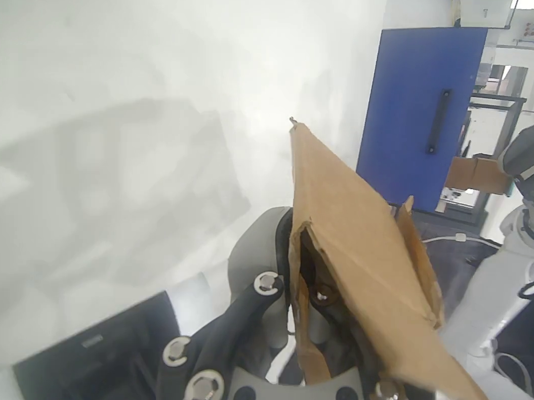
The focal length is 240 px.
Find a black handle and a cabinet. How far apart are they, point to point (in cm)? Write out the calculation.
Black handle: at (438, 120), depth ≈ 53.6 cm
Cabinet: at (405, 116), depth ≈ 57.4 cm
Offset across the image ≈ 6.5 cm
Depth offset = 57.4 - 53.6 = 3.8 cm
Distance = √(offset across the image² + depth offset²) = √(6.5² + 3.8²) = 7.5 cm
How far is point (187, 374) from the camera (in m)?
0.066
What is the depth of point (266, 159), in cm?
28.8
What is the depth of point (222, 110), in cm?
21.7
